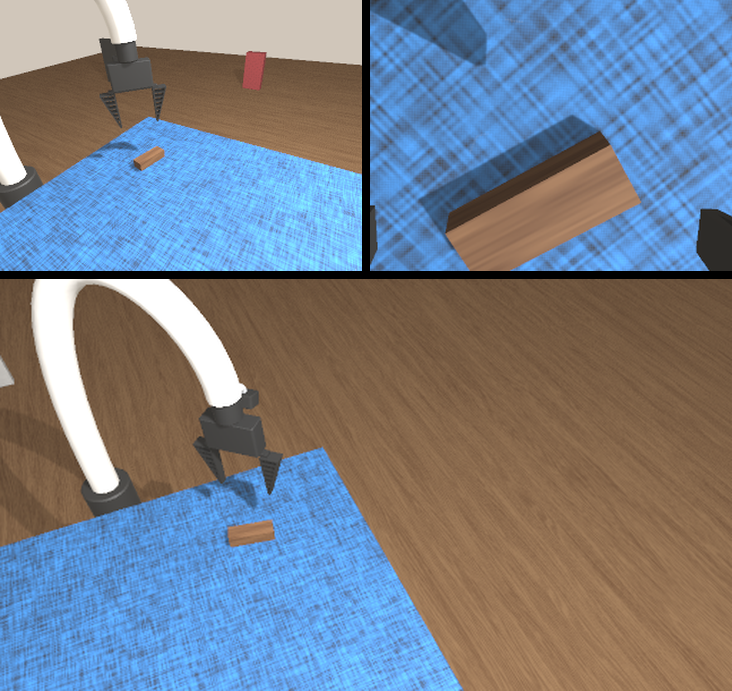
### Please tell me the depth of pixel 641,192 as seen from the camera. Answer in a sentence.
Seen from the camera, pixel 641,192 lies at a depth of 245 mm.

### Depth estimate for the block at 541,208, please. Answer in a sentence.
The block at 541,208 sits 218 mm from the camera.

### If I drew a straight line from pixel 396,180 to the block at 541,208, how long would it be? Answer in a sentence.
The direct distance between pixel 396,180 and the block at 541,208 works out to 68 mm.

